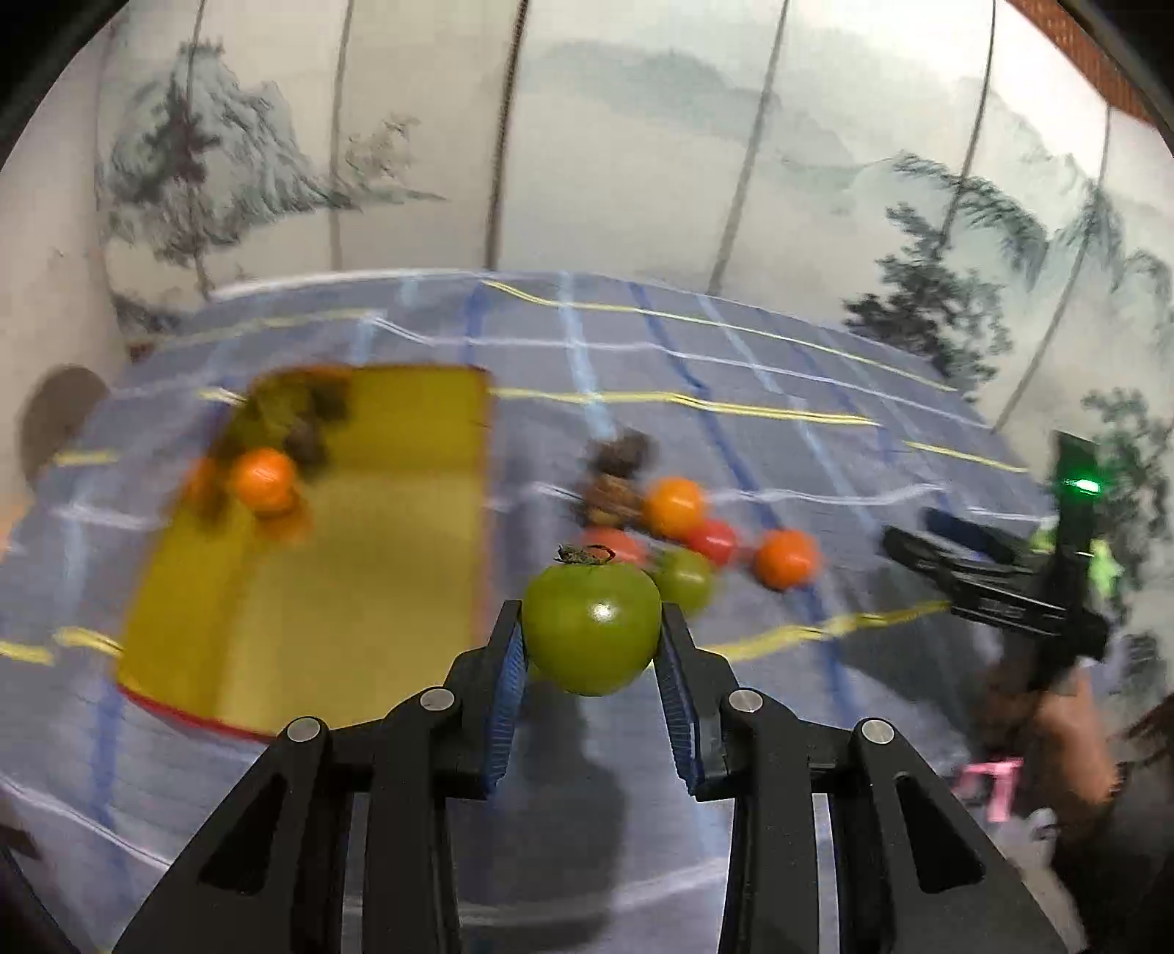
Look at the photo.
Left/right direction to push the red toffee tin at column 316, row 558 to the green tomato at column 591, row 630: right.
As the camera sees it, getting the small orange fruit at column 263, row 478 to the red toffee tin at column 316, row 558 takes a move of 36 millimeters right, 45 millimeters down and 6 millimeters forward.
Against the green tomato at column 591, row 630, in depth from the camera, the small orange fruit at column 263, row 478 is farther.
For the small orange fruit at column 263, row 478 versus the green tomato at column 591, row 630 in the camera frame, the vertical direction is up.
